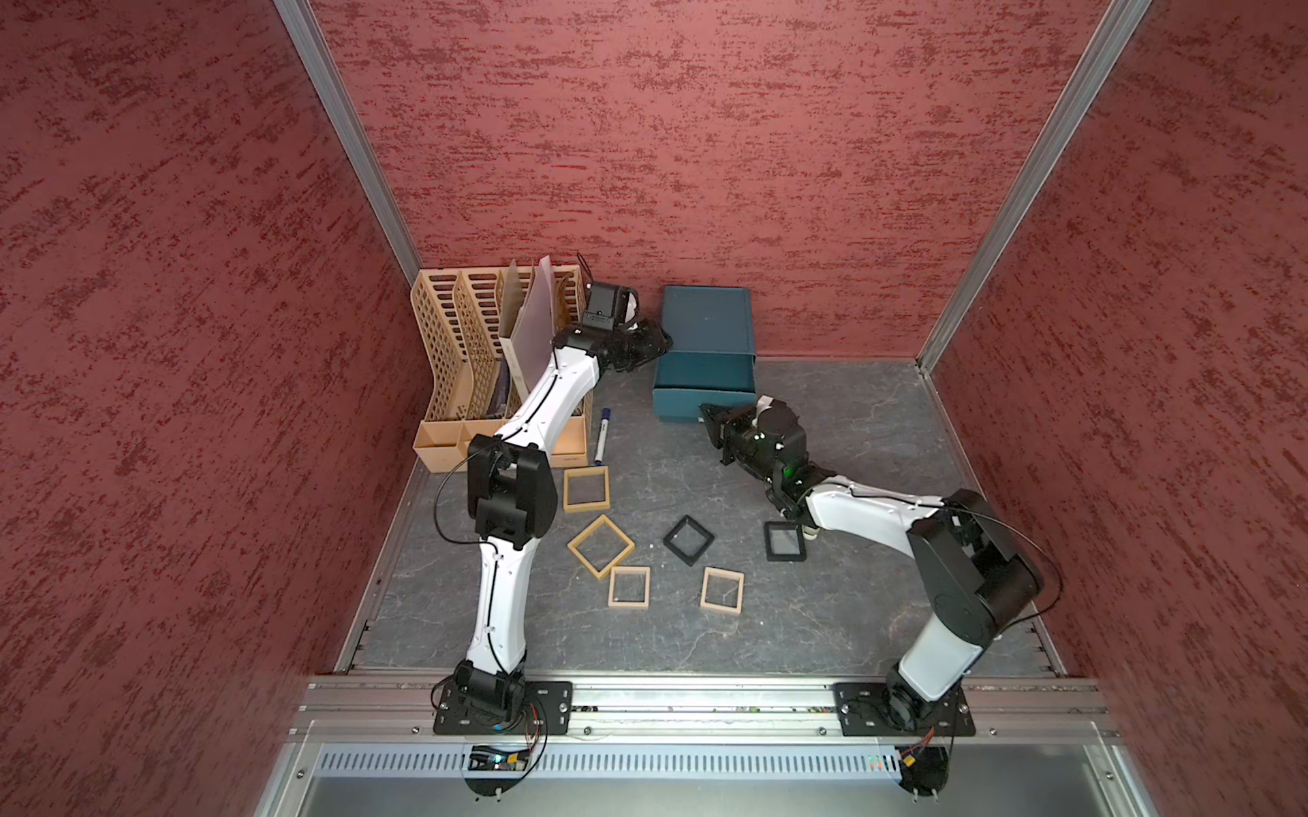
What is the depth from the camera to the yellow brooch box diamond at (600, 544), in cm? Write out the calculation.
Real size: about 8.9 cm
Edge pixels: (583, 562), (618, 527)
Size in the image = sqrt((618 - 583)^2 + (562 - 527)^2) = 49 px
Focal length: about 490 px
Depth = focal length * real size / size in the image = 490 * 8.9 / 49 = 89.0 cm
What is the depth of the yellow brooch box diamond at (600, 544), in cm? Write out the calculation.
Real size: about 9.8 cm
Edge pixels: (582, 526), (619, 563)
Size in the image = sqrt((619 - 582)^2 + (563 - 526)^2) = 52 px
Depth = focal length * real size / size in the image = 490 * 9.8 / 52 = 92.3 cm
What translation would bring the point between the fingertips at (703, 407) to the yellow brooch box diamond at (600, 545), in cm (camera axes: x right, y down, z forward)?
-19.1, 26.0, 4.2
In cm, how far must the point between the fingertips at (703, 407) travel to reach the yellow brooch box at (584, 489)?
31.2
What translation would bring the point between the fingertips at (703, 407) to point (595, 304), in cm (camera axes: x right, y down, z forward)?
-17.6, -15.9, -12.7
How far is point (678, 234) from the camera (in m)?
1.00
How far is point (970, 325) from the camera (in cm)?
110.9
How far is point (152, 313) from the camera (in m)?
0.53
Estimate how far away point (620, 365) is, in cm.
89.5
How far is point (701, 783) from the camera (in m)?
0.70
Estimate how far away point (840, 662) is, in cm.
80.3
